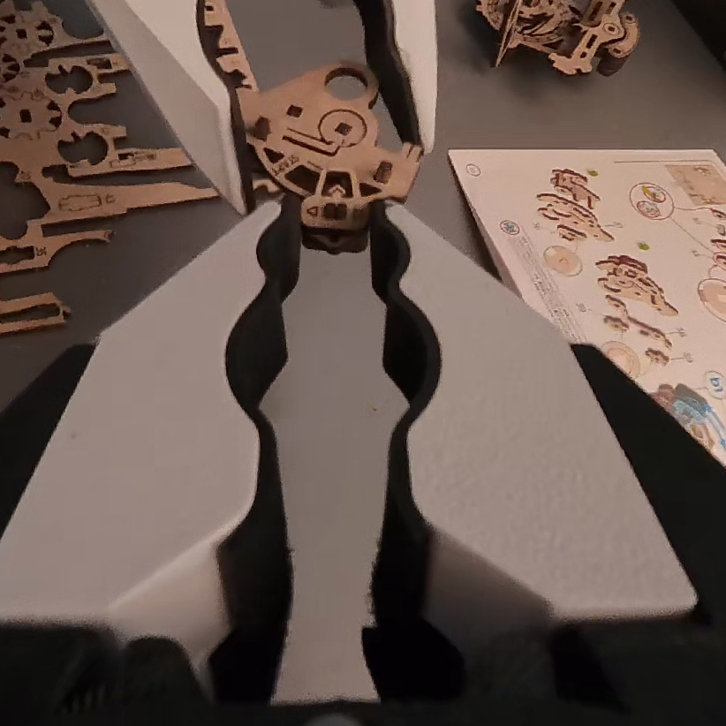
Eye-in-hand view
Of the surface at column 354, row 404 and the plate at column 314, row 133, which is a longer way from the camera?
The surface at column 354, row 404.
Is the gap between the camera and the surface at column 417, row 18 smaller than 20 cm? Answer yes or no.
Yes.
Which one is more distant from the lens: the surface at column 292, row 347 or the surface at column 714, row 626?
The surface at column 292, row 347.
